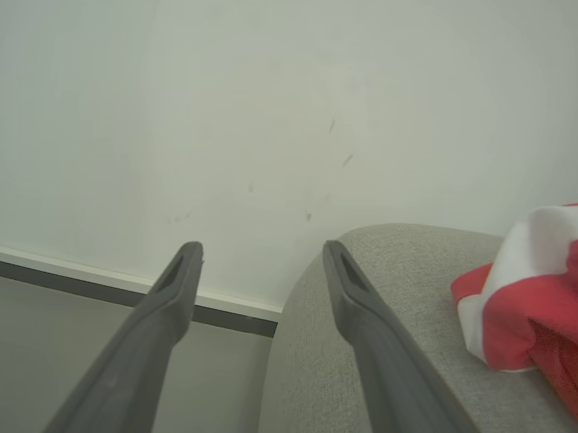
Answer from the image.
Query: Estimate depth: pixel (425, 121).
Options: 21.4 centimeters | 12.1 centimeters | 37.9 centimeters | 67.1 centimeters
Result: 37.9 centimeters
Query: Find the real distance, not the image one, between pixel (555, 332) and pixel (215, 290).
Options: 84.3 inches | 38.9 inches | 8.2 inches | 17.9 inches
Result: 17.9 inches
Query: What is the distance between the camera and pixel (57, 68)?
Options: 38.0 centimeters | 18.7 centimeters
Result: 38.0 centimeters
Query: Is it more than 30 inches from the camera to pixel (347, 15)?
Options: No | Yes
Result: No
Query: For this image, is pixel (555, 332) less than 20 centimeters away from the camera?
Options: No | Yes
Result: Yes
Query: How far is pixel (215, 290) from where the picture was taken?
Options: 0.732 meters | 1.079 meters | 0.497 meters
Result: 0.497 meters
